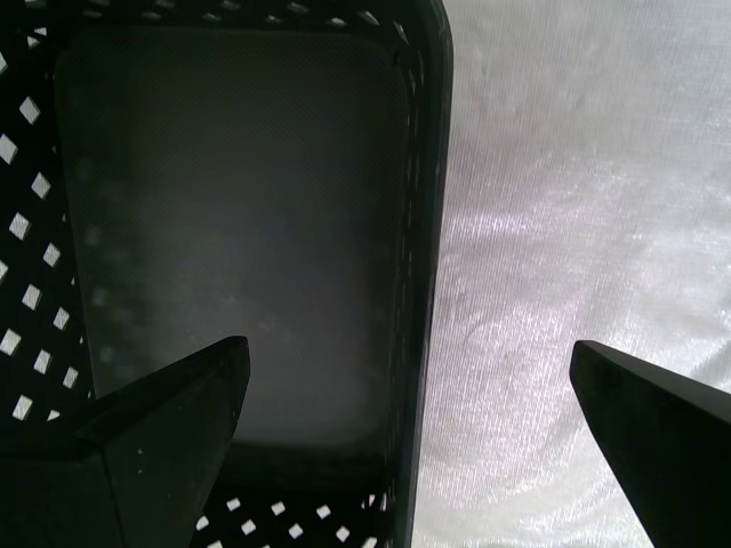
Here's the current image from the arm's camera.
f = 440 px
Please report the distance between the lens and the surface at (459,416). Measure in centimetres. 17.9
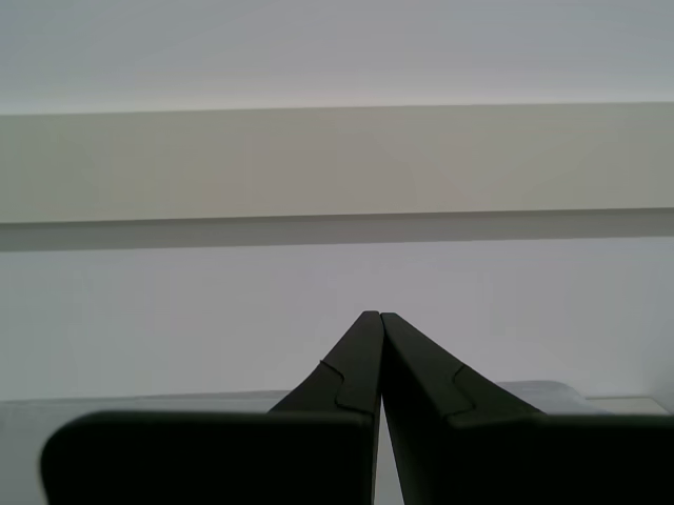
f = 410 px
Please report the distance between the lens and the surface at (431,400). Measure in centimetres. 6.2
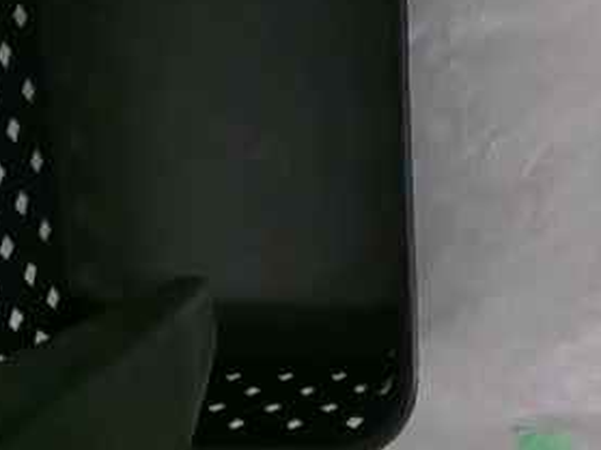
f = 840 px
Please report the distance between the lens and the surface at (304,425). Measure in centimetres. 27.0
